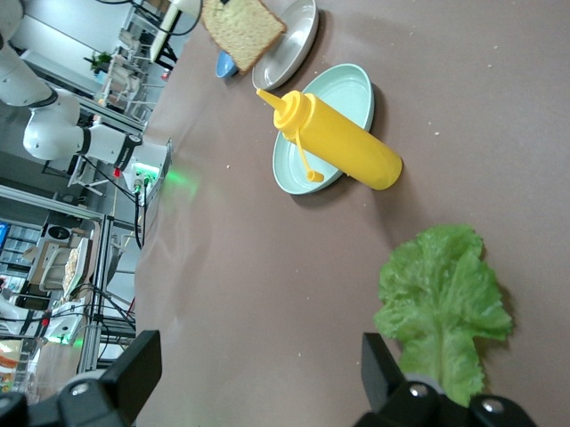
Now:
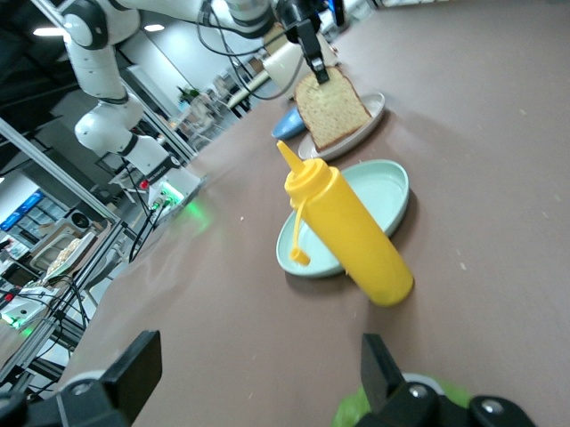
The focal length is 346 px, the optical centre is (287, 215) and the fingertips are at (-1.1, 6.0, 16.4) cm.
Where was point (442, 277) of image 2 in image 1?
[422, 148]
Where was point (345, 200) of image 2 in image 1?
[328, 117]
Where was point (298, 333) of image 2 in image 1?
[325, 237]
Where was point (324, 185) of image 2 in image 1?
[308, 112]
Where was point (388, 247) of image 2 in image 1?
[374, 141]
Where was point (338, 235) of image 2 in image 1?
[333, 148]
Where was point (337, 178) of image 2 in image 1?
[315, 101]
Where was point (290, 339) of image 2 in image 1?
[320, 245]
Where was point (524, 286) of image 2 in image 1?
[487, 131]
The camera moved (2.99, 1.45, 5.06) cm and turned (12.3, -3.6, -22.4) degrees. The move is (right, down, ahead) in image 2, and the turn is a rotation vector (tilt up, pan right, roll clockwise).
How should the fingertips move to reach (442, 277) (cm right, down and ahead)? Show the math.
Same point in image 1: (422, 148)
Lens distortion: small
With the camera's turn undone = (422, 148) rotated by (-12.3, 3.6, 22.4) degrees = (448, 282)
Parallax in x = 448 − 442 = 6 px, too small to triangulate
Estimated depth ≈ 30.3 cm
Right of the camera = (x − centre x) × depth / focal length = (442 − 287) × 30.3 / 346 = 13.6 cm
Down from the camera = (y − centre y) × depth / focal length = (277 − 215) × 30.3 / 346 = 5.4 cm
Offset = (right, down, depth) − fingertips = (13.6, 5.4, 30.3) − (-1.1, 6.0, 16.4) = (14.7, -0.6, 13.9) cm
Would closing now pinch that exact spot? no
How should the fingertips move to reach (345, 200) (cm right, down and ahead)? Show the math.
Same point in image 1: (328, 117)
Lens distortion: small
With the camera's turn undone = (328, 117) rotated by (-12.3, 3.6, 22.4) degrees = (368, 218)
Parallax in x = 368 − 345 = 23 px
Pixels from centre = 368 − 287 = 81 px
Depth = (focal length × move right − pixels from centre × move ahead) / parallax = (346 × 2.99 − 81 × 5.06) / 23 = (1034.54 − 409.86) / 23 = 624.68 / 23 = 27.2 cm
Right of the camera = (x − centre x) × depth / focal length = (345 − 287) × 27.2 / 346 = 4.6 cm
Down from the camera = (y − centre y) × depth / focal length = (200 − 215) × 27.2 / 346 = -1.2 cm
Offset = (right, down, depth) − fingertips = (4.6, -1.2, 27.2) − (-1.1, 6.0, 16.4) = (5.7, -7.2, 10.8) cm
Would closing now pinch that exact spot? no
